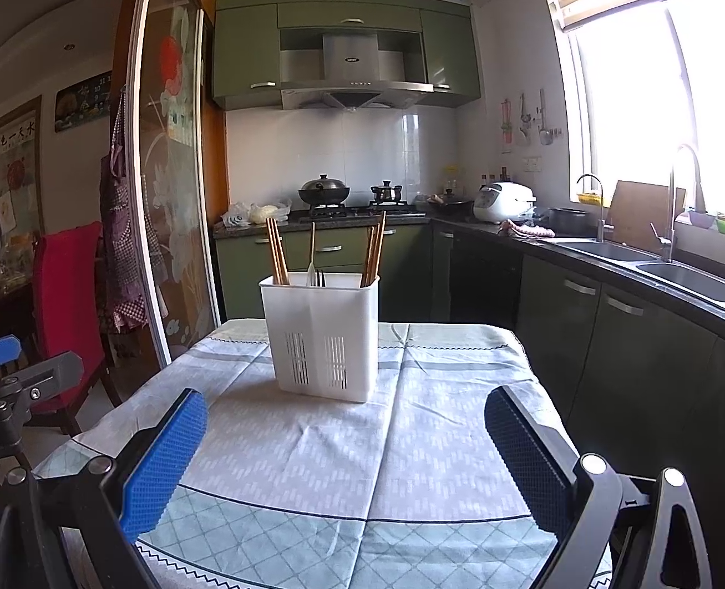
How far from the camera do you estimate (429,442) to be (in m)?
0.355

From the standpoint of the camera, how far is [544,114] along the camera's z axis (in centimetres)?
152.8

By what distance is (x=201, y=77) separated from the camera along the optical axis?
156.7 centimetres

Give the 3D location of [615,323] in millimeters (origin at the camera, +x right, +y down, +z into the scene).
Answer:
(688, 74, 739)

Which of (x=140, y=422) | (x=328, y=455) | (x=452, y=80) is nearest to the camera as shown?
(x=328, y=455)

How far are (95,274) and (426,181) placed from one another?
225.1cm

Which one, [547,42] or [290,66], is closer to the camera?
[547,42]

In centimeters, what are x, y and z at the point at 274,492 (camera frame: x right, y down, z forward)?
(-8.4, 19.4, 28.8)

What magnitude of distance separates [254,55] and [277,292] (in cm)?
199.4

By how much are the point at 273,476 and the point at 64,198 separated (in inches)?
119.91

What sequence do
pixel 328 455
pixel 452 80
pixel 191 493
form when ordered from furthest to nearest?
pixel 452 80, pixel 328 455, pixel 191 493

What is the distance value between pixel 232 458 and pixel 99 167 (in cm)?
280.0

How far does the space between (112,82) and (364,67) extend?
151.9 cm

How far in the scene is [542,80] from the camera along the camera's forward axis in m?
1.455

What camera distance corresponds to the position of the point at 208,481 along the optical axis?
0.961ft

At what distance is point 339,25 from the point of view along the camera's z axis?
1673mm

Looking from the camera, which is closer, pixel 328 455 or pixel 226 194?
pixel 328 455

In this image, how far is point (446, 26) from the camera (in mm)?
1777

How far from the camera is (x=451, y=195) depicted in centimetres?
218.9

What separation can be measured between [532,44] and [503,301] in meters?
1.554

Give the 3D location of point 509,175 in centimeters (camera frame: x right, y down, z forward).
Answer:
(94.4, -75.5, 194.9)

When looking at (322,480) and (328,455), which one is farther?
(328,455)

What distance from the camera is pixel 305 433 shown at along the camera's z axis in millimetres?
377
